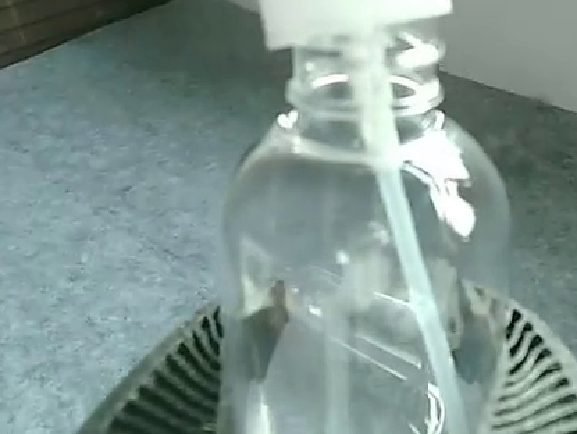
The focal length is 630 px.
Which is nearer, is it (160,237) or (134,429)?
(134,429)

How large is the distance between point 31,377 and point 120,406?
0.29 m

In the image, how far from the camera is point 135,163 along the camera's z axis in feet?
1.61

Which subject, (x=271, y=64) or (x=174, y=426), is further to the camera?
(x=271, y=64)

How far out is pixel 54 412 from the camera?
33.6cm

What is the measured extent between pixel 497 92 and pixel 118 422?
476 mm

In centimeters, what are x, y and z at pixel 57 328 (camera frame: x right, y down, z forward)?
(-12.8, 6.2, 37.8)

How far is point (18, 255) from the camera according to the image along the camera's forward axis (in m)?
0.43

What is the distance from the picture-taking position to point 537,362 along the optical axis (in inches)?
3.83

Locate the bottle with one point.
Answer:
[364, 188]

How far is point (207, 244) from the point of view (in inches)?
16.25

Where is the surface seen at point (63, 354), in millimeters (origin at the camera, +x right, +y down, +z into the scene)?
(-120, 73, 363)

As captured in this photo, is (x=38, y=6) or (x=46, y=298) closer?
(x=46, y=298)

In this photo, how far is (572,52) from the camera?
0.45 meters

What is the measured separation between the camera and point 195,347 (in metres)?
0.10

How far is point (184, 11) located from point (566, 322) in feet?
1.79

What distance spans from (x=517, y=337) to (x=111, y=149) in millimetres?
451

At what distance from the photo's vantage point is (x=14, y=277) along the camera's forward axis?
415 mm
